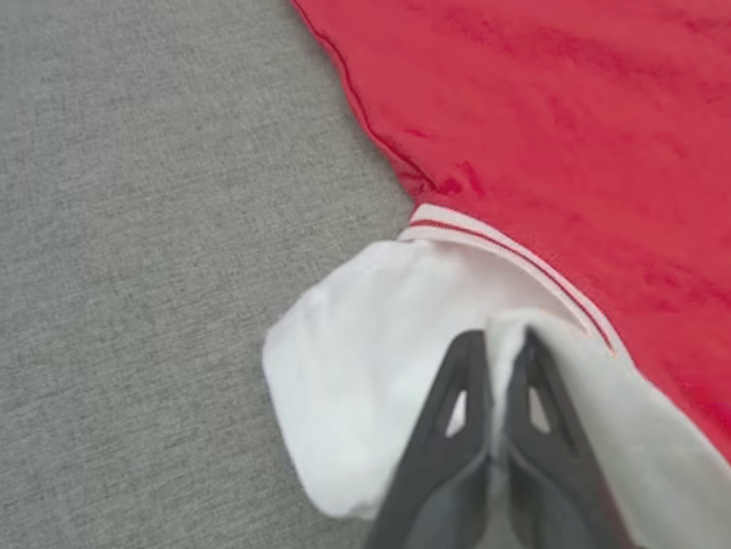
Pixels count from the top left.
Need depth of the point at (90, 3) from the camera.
About 25.3 cm
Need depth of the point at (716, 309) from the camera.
About 17.9 cm
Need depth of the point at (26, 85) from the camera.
About 22.9 cm
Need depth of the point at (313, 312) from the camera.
About 17.7 cm
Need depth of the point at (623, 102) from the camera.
About 22.1 cm
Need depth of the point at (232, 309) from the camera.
About 18.4 cm
